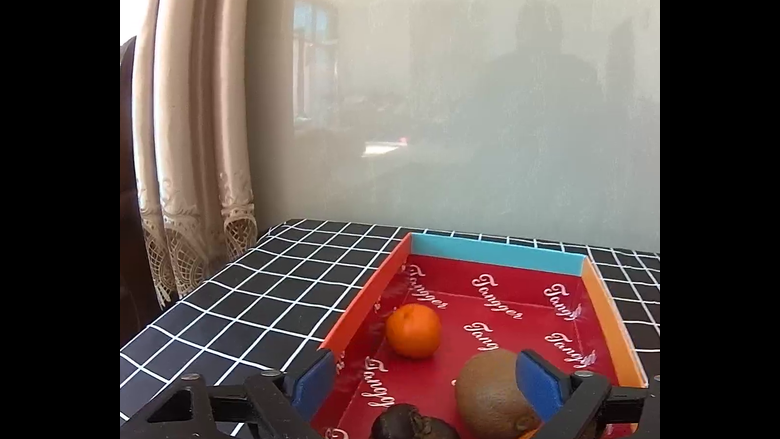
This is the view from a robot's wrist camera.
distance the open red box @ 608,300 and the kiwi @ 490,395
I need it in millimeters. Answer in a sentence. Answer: The estimated distance from the kiwi @ 490,395 to the open red box @ 608,300 is 122 millimeters.
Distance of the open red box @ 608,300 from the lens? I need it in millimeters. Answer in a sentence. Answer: Measured from the camera, the open red box @ 608,300 is 218 millimeters away.
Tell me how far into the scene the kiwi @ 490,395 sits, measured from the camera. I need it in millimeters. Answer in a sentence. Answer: The kiwi @ 490,395 is at a depth of 163 millimeters.
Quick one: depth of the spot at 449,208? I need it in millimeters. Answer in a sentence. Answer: The spot at 449,208 appears at a camera distance of 564 millimeters.
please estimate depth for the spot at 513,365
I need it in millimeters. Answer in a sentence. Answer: The z-distance from the camera to the spot at 513,365 is 178 millimeters.
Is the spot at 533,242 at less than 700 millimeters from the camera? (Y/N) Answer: Y
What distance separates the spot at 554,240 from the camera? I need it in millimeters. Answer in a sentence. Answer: The camera's distance to the spot at 554,240 comes out to 526 millimeters.
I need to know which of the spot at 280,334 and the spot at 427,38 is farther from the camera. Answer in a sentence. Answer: Of the spot at 280,334 and the spot at 427,38, the more remote from the camera is the spot at 427,38.
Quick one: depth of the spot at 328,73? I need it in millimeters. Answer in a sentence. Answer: Looking through the camera, the spot at 328,73 is about 562 millimeters away.
